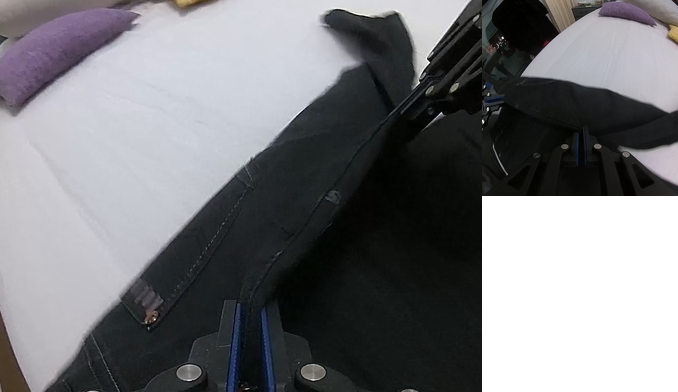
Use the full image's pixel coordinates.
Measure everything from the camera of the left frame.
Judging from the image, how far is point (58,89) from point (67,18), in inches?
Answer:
about 10.9 inches
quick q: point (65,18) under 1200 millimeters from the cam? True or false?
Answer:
true
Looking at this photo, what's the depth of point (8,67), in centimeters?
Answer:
about 61.2 centimeters
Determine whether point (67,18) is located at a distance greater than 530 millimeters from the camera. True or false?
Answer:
true
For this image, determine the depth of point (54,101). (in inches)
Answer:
about 22.3 inches
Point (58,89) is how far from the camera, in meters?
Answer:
about 0.606 meters
